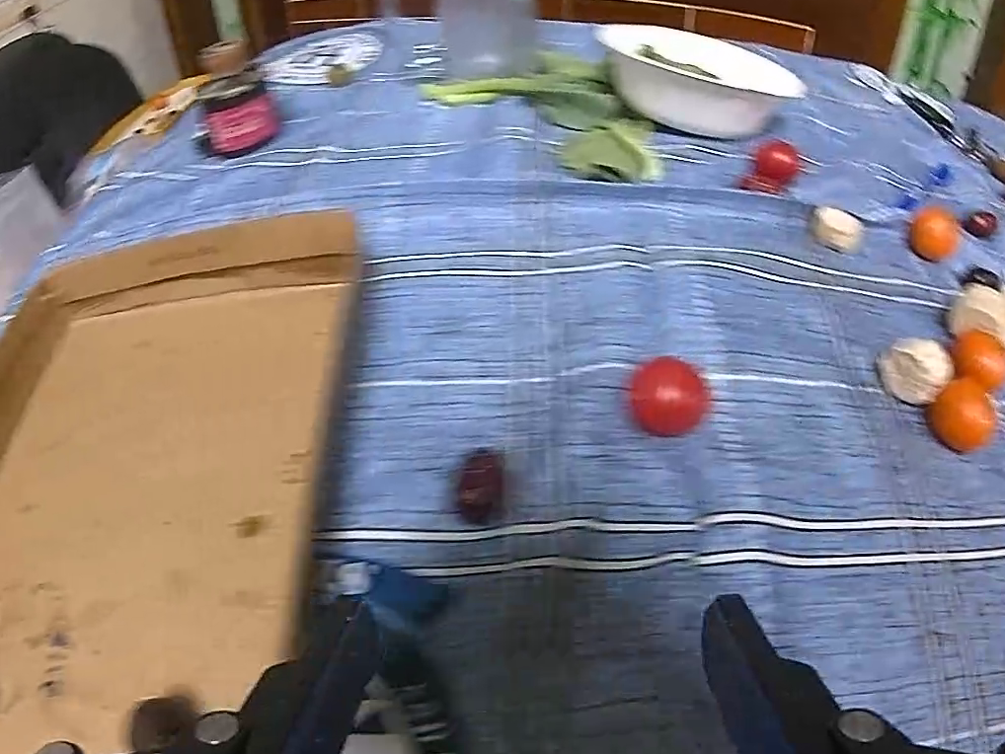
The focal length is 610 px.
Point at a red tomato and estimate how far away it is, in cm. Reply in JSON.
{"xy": [669, 395], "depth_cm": 21.6}
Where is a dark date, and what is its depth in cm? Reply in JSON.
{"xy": [482, 484], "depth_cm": 20.3}
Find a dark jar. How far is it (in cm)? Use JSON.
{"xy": [238, 121], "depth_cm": 36.1}
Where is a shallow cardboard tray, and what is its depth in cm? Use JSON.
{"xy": [50, 334], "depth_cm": 25.9}
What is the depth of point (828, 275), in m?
0.29
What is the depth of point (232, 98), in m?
0.34
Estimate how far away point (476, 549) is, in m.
0.20
